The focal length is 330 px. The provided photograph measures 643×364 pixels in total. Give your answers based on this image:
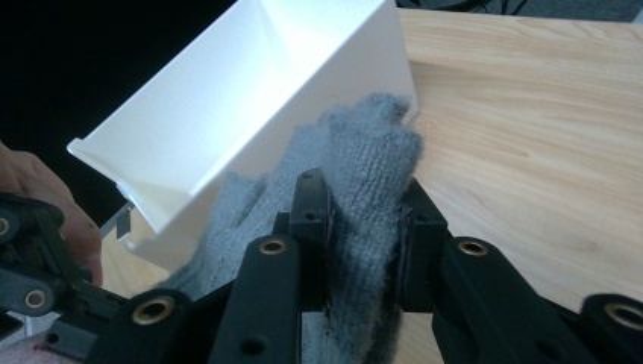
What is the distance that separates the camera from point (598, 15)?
1.153 m

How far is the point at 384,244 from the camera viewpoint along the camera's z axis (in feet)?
0.277

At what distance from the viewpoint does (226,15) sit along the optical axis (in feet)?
1.289

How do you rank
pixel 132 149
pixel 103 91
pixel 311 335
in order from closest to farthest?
pixel 311 335 < pixel 132 149 < pixel 103 91

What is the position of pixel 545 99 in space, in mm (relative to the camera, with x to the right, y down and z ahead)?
(222, -81, 323)

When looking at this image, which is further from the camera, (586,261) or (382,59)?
(382,59)

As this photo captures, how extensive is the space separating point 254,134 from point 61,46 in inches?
23.75

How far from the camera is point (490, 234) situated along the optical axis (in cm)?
27.1

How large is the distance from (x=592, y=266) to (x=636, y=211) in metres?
0.055

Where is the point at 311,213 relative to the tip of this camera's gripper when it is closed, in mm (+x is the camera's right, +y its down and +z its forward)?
(-11, 1, -33)

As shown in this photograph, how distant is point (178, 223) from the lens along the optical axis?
0.718 feet

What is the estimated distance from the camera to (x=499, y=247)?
0.263 meters

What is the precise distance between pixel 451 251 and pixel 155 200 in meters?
0.404

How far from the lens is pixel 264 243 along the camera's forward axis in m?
0.072

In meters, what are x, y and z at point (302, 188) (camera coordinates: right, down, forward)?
(-0.005, 0.002, 0.092)

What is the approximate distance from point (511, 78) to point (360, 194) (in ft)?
1.142

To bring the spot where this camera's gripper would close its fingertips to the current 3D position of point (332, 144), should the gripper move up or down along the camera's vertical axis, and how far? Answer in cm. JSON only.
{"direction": "up", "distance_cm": 1.9}

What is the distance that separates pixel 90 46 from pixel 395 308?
2.522 ft

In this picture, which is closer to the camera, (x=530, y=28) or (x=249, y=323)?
(x=249, y=323)

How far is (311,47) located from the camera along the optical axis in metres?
0.421

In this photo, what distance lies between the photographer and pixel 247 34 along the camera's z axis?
16.49 inches

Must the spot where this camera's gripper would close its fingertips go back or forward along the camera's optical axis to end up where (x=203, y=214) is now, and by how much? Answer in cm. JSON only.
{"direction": "forward", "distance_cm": 11.8}

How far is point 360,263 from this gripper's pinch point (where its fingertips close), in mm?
32

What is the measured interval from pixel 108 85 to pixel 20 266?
0.711 m

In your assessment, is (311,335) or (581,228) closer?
(311,335)

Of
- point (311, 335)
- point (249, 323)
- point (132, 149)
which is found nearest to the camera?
point (249, 323)

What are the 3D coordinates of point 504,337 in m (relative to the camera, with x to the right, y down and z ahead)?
(0.027, 0.023, 0.047)
